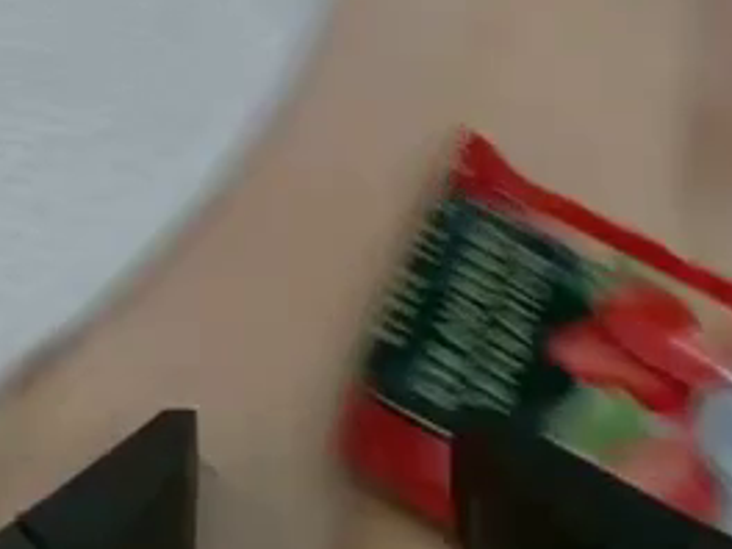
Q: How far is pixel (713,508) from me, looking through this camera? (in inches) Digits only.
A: 5.3
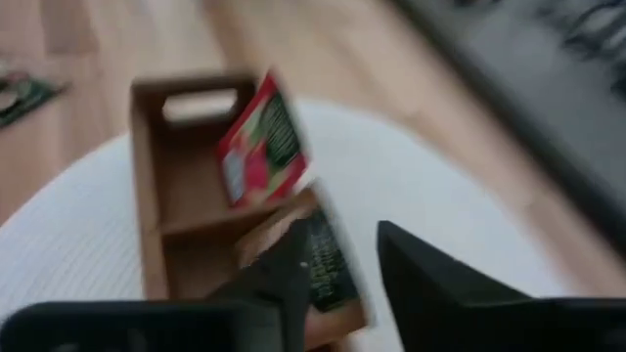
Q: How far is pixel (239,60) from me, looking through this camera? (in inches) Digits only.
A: 11.5
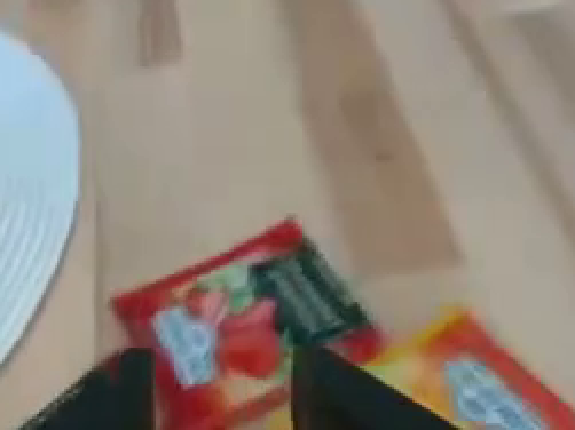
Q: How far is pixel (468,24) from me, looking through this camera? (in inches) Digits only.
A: 14.8
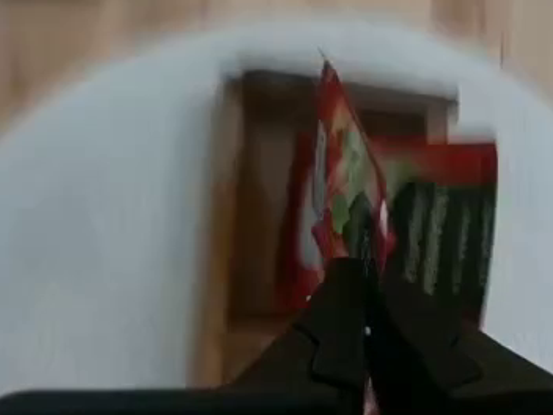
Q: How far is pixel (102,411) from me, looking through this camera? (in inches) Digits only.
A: 1.4
